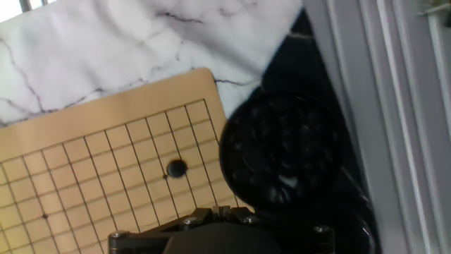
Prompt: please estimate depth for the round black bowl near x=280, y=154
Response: approx. 13.0 inches

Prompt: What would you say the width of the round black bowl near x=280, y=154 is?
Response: approx. 4.9 inches

